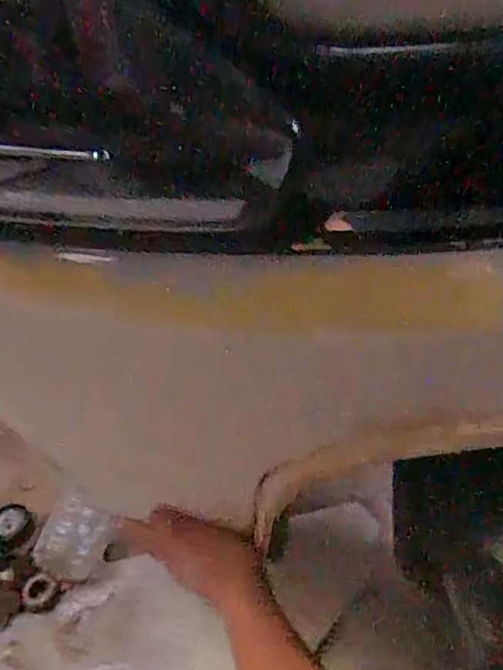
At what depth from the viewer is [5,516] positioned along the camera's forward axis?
964 mm

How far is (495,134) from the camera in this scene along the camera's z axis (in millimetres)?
220

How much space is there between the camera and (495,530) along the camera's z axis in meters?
0.413

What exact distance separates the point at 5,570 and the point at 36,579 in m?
0.050

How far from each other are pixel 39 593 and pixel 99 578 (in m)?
0.089

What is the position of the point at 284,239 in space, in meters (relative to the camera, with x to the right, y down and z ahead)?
(0.018, -0.049, 0.276)

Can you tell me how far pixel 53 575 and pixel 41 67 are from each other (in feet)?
2.754

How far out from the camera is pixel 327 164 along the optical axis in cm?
24.5

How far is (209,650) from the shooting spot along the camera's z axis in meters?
0.777

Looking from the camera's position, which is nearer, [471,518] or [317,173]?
[317,173]

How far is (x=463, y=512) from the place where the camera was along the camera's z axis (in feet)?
1.391

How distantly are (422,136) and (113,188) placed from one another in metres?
0.148

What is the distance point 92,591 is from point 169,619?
0.140 meters

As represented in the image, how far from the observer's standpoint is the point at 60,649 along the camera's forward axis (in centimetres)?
81.4

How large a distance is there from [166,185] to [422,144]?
12.1cm

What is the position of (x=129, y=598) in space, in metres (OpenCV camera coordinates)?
(-0.181, 0.394, 0.846)

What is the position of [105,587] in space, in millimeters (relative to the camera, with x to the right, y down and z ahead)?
(-222, 387, 871)

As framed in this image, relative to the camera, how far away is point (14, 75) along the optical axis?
24.7 cm

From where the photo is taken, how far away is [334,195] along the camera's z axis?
0.256m
